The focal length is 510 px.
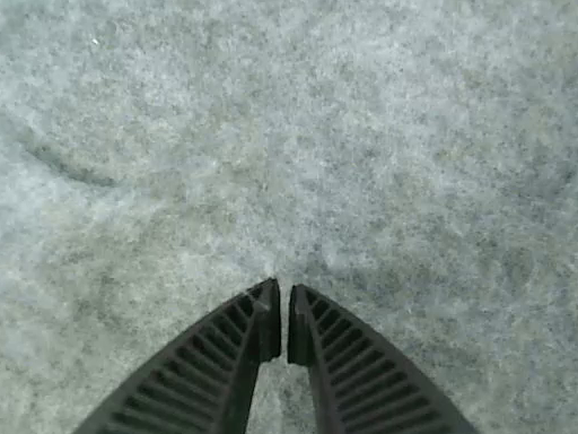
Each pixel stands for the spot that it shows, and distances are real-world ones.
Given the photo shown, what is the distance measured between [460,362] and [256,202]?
7.2cm

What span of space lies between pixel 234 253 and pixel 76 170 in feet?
0.17

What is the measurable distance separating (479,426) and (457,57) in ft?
0.35

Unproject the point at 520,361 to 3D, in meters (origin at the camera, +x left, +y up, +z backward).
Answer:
(-0.064, -0.040, -0.138)

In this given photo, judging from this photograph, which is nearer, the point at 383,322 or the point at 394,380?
the point at 394,380

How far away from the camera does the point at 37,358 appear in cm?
13.7

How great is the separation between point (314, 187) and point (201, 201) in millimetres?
32

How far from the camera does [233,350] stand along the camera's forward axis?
10.7 cm

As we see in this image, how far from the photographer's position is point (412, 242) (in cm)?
14.2

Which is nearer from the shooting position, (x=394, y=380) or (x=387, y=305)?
(x=394, y=380)

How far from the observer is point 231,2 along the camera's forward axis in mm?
154

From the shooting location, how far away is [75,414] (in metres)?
0.14

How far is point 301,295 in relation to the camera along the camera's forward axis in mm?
125

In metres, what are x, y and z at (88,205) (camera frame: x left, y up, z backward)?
(0.054, 0.003, -0.143)

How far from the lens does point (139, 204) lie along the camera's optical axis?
14.3cm

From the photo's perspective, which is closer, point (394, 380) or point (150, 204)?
point (394, 380)

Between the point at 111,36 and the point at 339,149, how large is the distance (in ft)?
0.24

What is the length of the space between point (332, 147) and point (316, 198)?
0.02m

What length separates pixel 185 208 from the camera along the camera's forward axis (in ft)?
0.47

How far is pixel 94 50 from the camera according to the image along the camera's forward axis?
153 millimetres

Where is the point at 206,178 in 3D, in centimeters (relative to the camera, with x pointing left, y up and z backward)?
(2.3, 1.1, -14.6)
